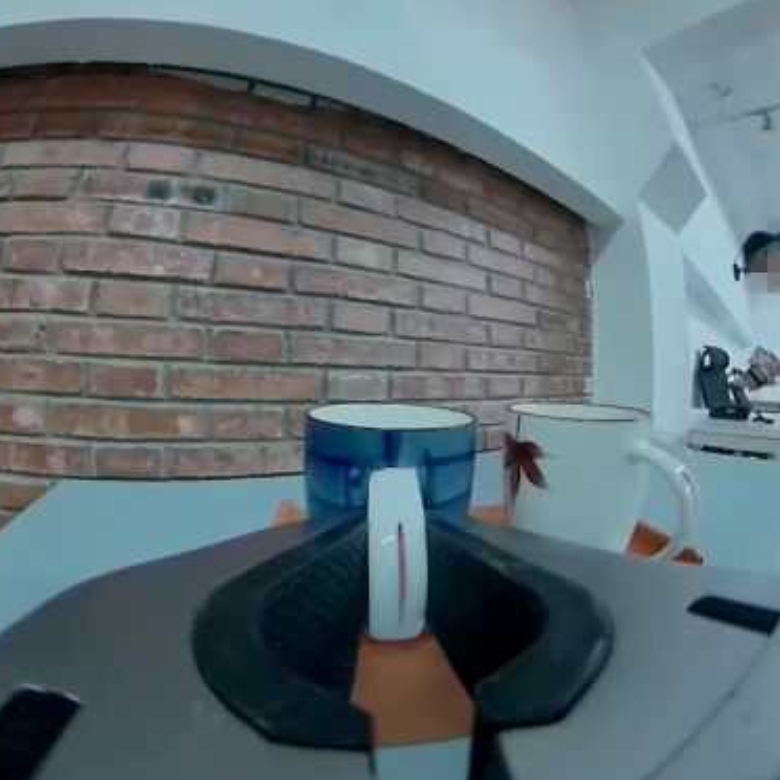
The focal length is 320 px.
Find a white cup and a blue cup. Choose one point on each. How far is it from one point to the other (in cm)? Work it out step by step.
White cup: at (581, 472), depth ≈ 12.1 cm
Blue cup: at (388, 453), depth ≈ 11.0 cm
Difference in the image plane ≈ 8.5 cm
Depth difference = 12.1 − 11.0 = 1.1 cm
Total distance = √(difference in the image plane² + depth difference²) = √(8.5² + 1.1²) = 8.6 cm
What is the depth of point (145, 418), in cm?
38.6
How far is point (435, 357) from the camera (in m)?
0.61
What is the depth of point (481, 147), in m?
0.59
